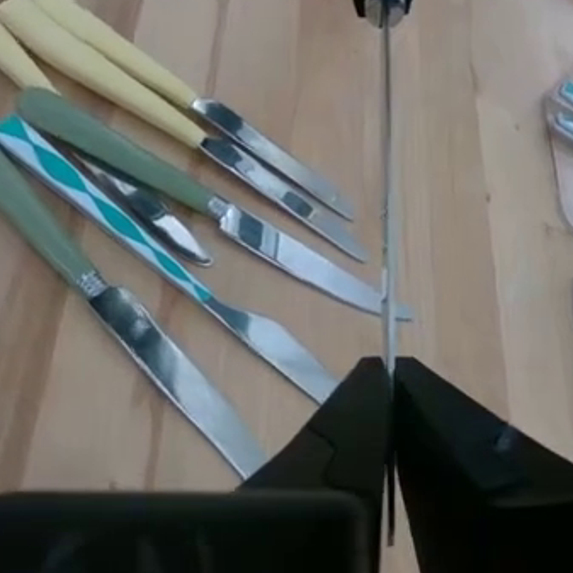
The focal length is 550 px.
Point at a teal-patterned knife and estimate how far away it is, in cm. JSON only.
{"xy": [21, 141], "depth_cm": 23.8}
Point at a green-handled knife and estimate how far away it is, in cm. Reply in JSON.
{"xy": [162, 359], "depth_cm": 23.8}
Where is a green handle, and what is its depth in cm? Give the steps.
Location: (48, 111)
Opposite edges: (19, 96), (213, 198)
Apparent size = sqrt((213 - 19)^2 + (198 - 96)^2) = 219 px
Actual size ≈ 9.6 cm
Depth = focal length * actual size / apparent size = 550 * 9.6 / 219 = 24.1 cm
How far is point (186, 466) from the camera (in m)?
0.23
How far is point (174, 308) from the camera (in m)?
0.25
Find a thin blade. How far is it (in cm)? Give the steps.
Location: (206, 107)
Opposite edges: (198, 99), (352, 213)
Apparent size = sqrt((352 - 198)^2 + (213 - 99)^2) = 192 px
Actual size ≈ 10.4 cm
Depth = focal length * actual size / apparent size = 550 * 10.4 / 192 = 29.8 cm
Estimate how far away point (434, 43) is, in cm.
41.0
